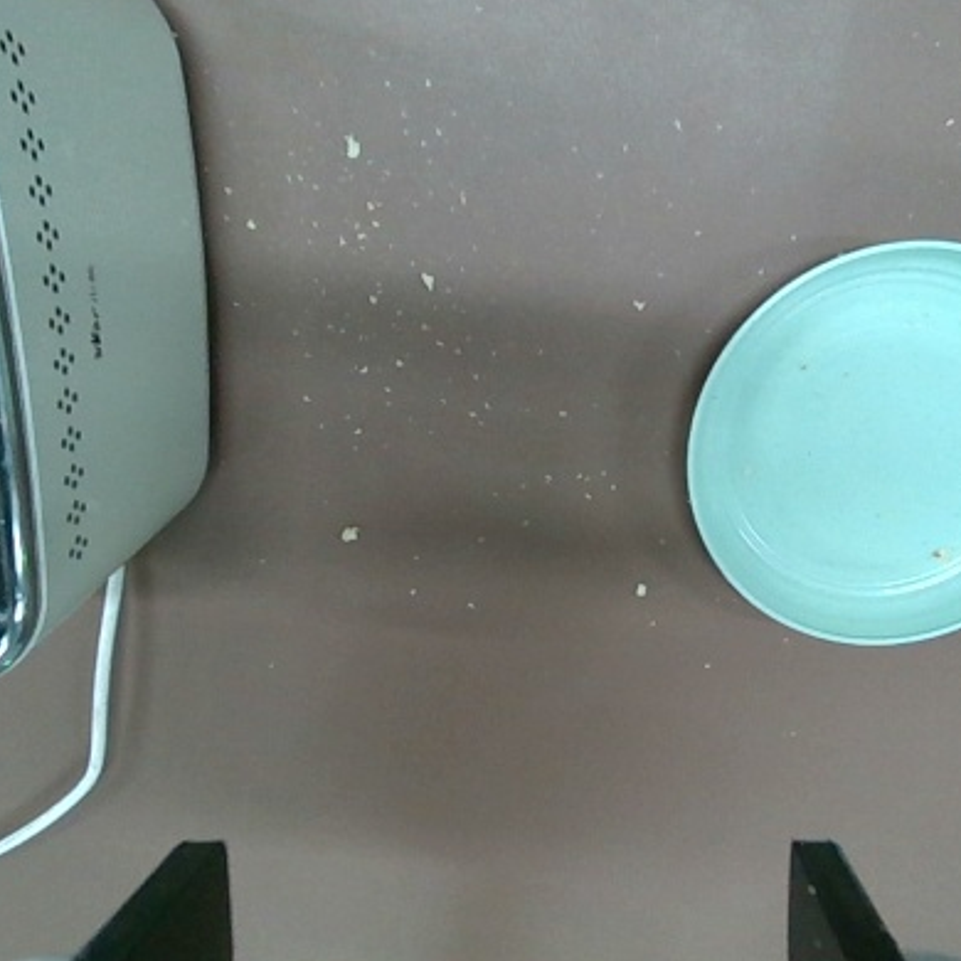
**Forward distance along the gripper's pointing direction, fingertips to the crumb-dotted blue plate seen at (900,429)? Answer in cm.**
30.8 centimetres

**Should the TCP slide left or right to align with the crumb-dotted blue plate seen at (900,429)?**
right

